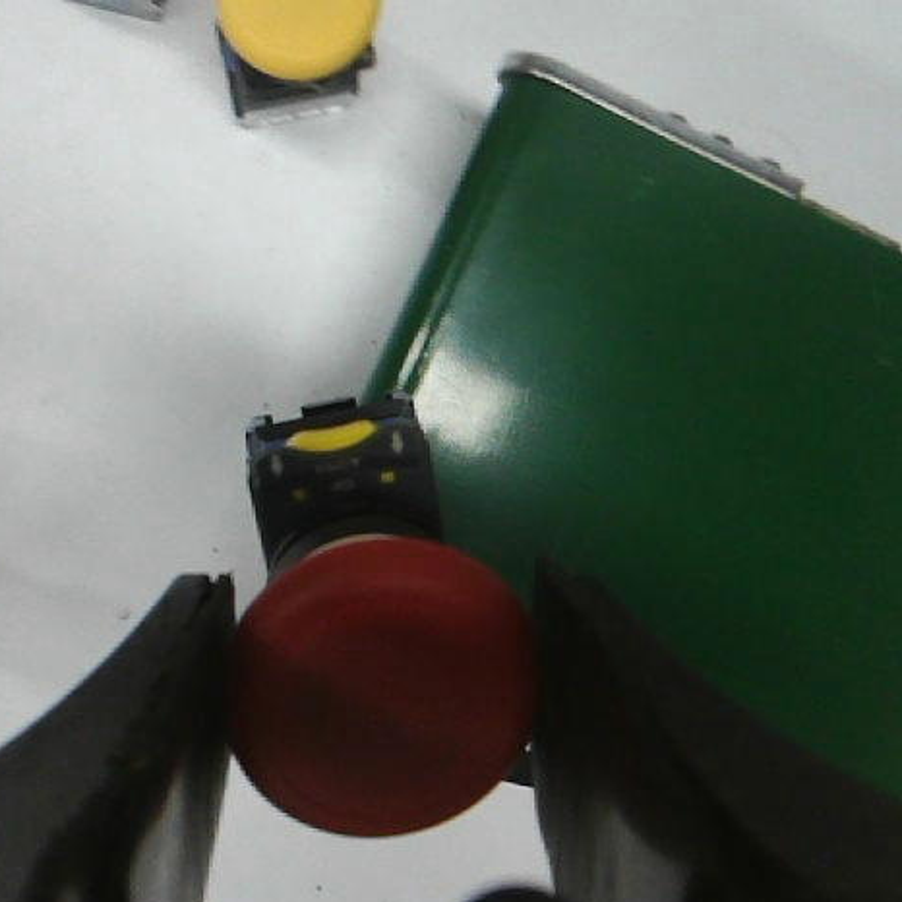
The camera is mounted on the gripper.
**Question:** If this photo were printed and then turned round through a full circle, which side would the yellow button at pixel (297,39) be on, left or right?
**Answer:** Left.

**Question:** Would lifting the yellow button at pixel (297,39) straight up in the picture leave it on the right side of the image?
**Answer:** No.

